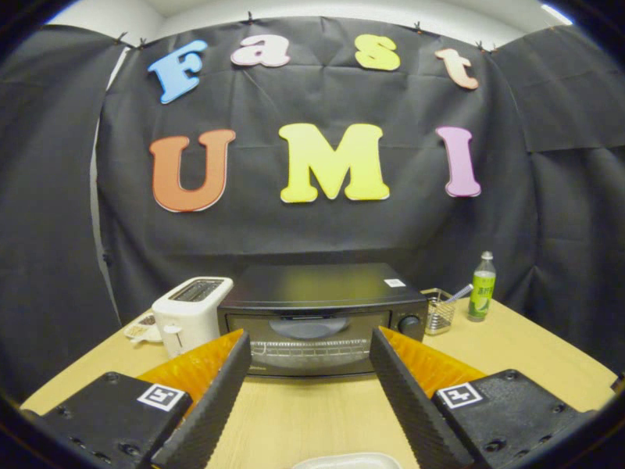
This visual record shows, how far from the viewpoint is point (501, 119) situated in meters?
0.78

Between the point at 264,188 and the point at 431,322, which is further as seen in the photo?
the point at 264,188

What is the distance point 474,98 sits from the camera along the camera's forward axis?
2.581 ft

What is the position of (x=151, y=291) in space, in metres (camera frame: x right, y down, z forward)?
(-0.573, 0.230, 0.759)

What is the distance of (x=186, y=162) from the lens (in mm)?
751

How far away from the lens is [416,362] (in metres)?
0.10

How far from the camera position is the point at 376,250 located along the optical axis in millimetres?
767

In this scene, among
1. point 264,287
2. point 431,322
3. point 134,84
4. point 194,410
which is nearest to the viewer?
point 194,410

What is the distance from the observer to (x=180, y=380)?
0.08 meters

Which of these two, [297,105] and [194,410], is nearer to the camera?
[194,410]

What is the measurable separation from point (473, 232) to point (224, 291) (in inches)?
33.14

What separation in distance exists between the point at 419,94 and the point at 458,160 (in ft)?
1.13

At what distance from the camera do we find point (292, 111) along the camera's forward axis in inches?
31.12

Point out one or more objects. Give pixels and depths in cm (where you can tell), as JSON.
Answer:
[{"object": "tabletop", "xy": [532, 345]}, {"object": "toaster oven", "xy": [321, 317], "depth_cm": 33.6}]

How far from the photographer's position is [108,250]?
74.0 centimetres

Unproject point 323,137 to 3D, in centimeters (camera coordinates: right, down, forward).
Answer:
(3.8, -36.9, 79.9)

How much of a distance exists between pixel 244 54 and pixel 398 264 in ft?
3.64

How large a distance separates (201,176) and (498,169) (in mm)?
1112
